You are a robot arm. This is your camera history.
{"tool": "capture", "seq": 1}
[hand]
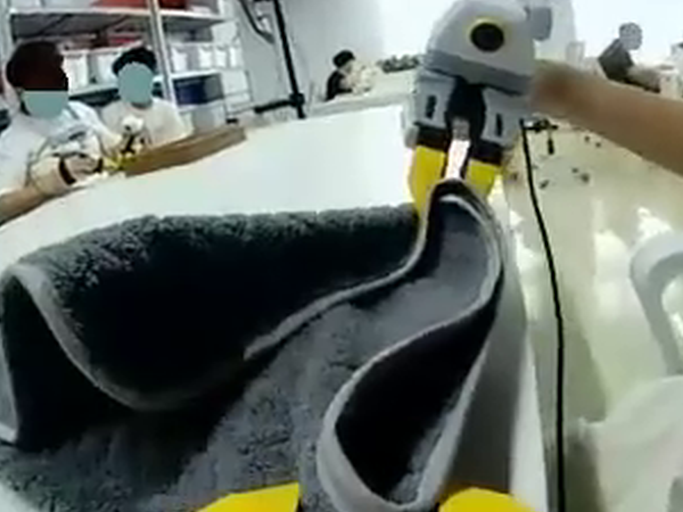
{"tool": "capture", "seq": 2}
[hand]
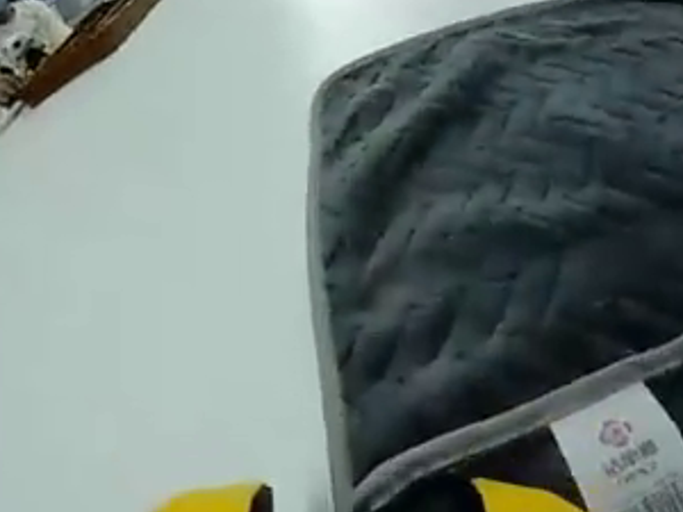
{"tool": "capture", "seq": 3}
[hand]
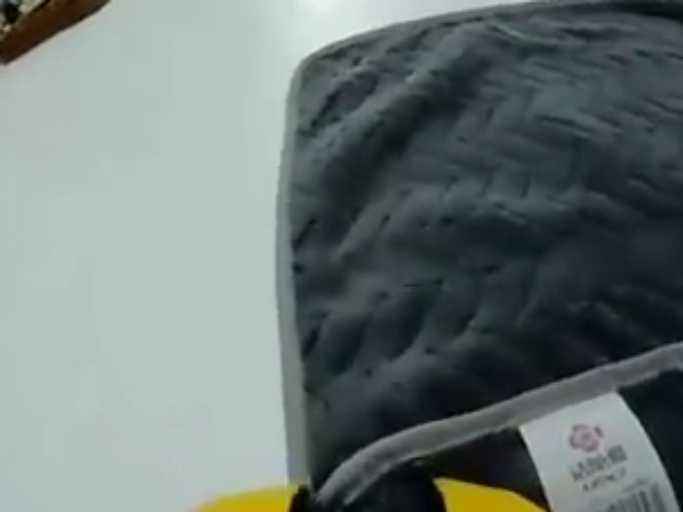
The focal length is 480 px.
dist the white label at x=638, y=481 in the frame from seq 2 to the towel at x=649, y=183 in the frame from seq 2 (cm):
11.4
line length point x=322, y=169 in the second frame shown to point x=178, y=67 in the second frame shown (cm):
34.2
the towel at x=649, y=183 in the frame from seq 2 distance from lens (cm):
15.8
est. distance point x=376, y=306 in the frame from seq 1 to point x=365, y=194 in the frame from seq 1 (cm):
27.0
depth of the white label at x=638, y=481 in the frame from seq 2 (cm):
9.9
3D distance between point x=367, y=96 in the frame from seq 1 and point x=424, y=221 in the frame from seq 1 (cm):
328.1
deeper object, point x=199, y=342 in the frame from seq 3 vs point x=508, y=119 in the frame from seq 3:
point x=508, y=119 in the frame from seq 3
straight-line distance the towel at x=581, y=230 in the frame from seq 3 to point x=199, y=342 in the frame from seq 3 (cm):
14.8
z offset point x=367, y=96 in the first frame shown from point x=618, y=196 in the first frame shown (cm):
48.4
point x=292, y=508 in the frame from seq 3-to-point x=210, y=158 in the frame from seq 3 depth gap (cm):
15.9
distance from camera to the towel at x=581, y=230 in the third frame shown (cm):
15.7
